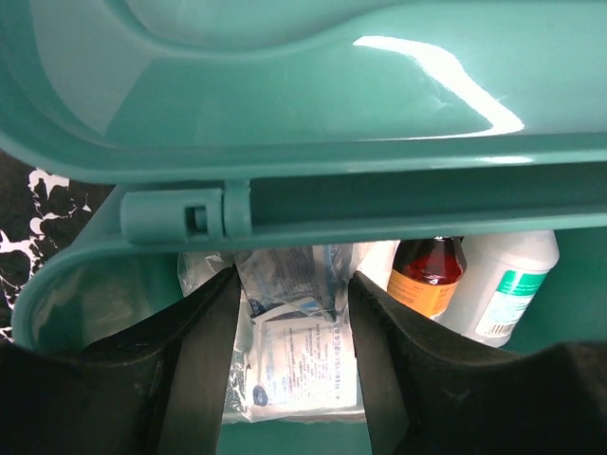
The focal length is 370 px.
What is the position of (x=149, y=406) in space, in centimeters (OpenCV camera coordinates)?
(-2.5, 3.0, 6.3)

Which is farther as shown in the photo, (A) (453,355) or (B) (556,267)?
(B) (556,267)

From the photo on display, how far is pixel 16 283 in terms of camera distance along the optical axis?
20.7cm

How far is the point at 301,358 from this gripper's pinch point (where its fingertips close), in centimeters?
3.5

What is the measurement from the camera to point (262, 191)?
0.224ft

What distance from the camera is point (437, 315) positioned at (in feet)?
0.643

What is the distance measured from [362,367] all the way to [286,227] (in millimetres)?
67

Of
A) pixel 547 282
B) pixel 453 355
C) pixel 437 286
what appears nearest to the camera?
pixel 453 355

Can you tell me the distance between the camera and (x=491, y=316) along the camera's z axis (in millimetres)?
200

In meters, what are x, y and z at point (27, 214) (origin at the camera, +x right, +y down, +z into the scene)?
(-0.137, -0.008, 0.187)

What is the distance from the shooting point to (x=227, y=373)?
4.94 inches

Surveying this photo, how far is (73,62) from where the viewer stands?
6.5 cm

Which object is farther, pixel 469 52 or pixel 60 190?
pixel 60 190

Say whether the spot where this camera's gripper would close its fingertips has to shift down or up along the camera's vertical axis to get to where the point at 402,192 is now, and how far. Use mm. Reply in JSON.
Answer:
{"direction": "up", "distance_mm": 26}

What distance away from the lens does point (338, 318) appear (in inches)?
5.84

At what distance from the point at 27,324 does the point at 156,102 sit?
0.049 m

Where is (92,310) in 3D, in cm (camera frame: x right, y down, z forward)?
(-5.1, 2.0, 9.1)

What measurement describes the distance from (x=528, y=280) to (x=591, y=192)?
0.129 metres

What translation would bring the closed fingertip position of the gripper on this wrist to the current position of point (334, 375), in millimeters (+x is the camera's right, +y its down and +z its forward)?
(18, 43, 8)

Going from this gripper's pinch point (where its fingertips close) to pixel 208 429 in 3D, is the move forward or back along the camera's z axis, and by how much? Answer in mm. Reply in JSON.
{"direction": "back", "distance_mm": 48}

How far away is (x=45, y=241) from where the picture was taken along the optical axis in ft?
0.643

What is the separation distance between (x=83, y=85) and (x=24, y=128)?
0.013 m

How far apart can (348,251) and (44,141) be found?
9.9cm

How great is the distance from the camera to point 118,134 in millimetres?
68

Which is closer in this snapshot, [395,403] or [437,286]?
[395,403]

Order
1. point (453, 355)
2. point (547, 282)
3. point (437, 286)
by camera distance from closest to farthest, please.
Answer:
point (453, 355) → point (437, 286) → point (547, 282)

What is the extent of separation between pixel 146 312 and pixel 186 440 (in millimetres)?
50
